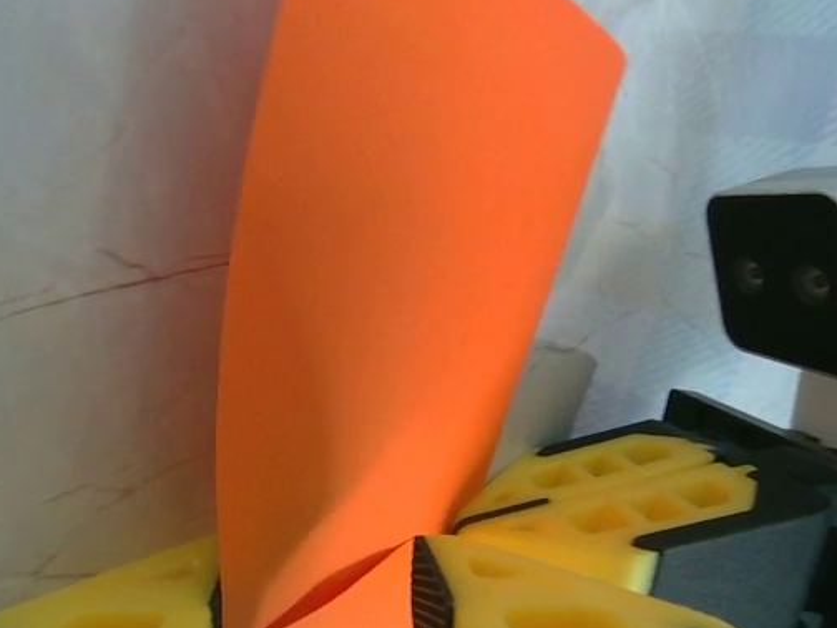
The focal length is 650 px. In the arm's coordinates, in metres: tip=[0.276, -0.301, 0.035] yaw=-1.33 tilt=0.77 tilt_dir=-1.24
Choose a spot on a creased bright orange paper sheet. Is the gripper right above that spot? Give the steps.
Creased bright orange paper sheet: pixel (440, 87)
Where the gripper would land: (288, 535)
Error right in the picture ≈ 0.033 m
Error up in the picture ≈ 0.063 m
Picture right, in the arm's axes = (cos(yaw), sin(yaw)) = (cos(-1.33), sin(-1.33)) = (0.238, -0.971)
Picture up, in the arm's axes = (-sin(yaw), cos(yaw)) = (0.971, 0.238)
Move = error right * picture right + error up * picture up = 0.033 * (0.238, -0.971) + 0.063 * (0.971, 0.238) = (0.069, -0.017) m
New position = tip + move = (0.276, -0.301) + (0.069, -0.017) = (0.345, -0.318) m
Distance to move = sqrt(0.069^2 + (-0.017)^2) = 0.071 m
Lined up (within 0.02 m)? 0.071 >= 0.02, so no
